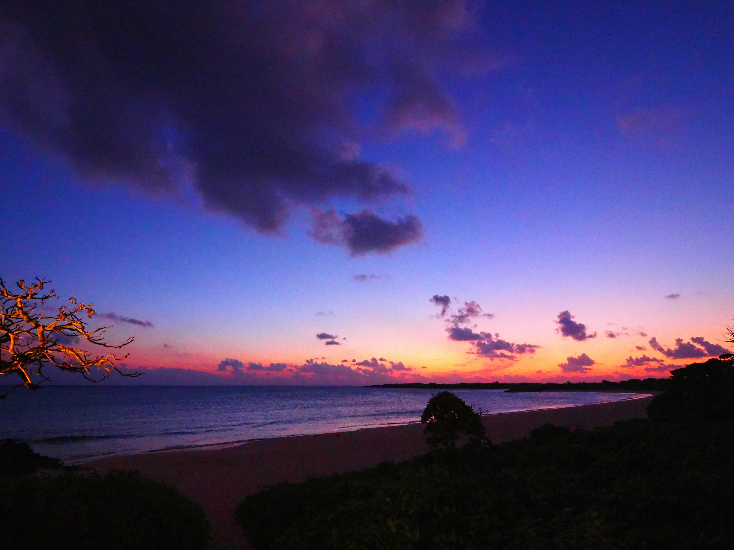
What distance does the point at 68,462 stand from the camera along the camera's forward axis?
20.9 meters

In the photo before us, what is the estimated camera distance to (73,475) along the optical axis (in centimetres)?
1018

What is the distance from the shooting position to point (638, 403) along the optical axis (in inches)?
1701

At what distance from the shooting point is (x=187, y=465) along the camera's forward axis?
1837cm

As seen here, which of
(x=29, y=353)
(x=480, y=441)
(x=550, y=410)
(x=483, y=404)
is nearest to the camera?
(x=29, y=353)

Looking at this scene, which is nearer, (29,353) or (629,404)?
(29,353)

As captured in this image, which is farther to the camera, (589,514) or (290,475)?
(290,475)

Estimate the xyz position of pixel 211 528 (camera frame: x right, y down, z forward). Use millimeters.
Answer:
(-3510, 5708, 9906)

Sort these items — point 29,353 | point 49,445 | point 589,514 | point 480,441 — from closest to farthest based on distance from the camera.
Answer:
point 29,353, point 589,514, point 480,441, point 49,445

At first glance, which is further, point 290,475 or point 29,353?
point 290,475

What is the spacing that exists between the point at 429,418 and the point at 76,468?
40.4ft

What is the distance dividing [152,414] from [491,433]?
4442cm

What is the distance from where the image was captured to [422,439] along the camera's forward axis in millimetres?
24116

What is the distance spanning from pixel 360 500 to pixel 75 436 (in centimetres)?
3363

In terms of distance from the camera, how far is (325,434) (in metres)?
28.7

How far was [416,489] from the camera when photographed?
28.5ft

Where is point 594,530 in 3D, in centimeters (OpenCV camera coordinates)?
(306, 347, 631)

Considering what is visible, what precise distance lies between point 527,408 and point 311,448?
4362 centimetres

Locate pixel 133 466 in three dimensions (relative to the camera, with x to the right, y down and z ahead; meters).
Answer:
(-9.79, 8.04, 18.21)

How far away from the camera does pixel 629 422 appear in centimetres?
1592

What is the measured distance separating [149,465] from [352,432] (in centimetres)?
1362

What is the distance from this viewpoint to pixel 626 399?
2346 inches

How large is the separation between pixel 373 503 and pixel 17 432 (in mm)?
42017
